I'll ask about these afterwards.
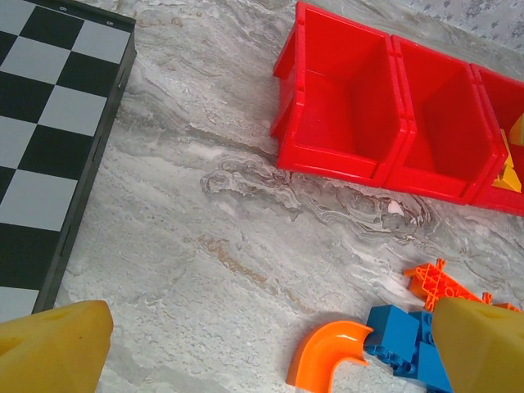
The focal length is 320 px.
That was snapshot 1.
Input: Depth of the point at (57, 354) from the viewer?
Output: Roughly 0.072m
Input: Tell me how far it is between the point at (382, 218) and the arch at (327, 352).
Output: Roughly 0.163m
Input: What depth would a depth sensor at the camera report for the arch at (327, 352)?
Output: Roughly 0.274m
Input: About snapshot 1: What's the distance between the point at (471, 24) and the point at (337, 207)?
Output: Roughly 0.549m
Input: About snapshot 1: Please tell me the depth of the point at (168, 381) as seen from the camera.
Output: Roughly 0.240m
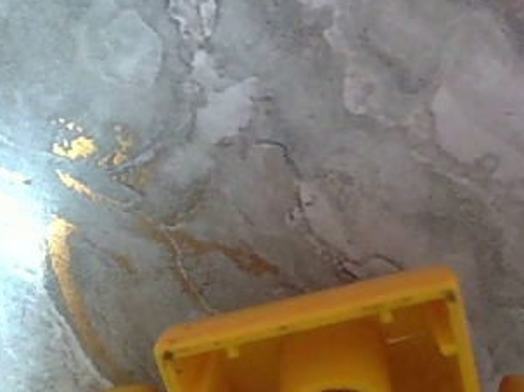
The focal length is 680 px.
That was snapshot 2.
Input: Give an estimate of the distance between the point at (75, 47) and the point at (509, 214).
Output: Roughly 0.060m
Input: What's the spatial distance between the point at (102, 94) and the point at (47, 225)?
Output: Roughly 0.020m
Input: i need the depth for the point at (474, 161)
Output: Roughly 0.086m
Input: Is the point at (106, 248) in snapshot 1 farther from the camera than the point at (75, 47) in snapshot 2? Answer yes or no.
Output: Yes
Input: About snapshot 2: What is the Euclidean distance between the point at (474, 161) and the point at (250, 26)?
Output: Roughly 0.034m
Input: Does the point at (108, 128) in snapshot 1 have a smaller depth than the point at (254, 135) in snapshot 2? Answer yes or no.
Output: No
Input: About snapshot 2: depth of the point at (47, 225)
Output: Roughly 0.092m
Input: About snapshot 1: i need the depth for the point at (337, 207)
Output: Roughly 0.351m
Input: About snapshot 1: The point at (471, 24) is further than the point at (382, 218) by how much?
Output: Roughly 0.259m
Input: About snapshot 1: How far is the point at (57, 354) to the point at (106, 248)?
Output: Roughly 0.208m
